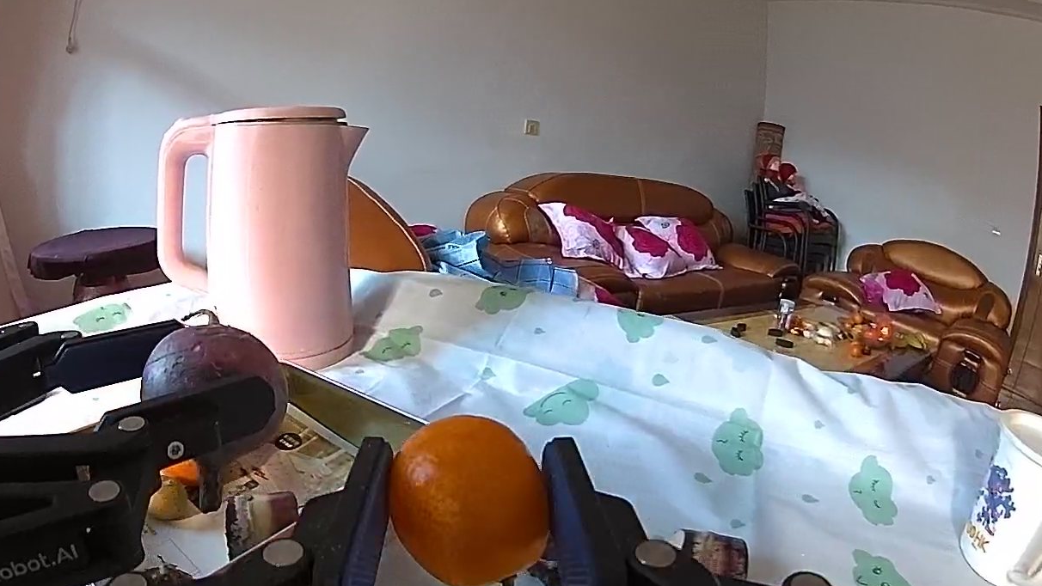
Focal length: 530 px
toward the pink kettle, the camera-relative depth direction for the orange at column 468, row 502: farther
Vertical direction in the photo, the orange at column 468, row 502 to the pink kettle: up.
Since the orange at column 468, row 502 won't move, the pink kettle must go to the right in the image to meet it.
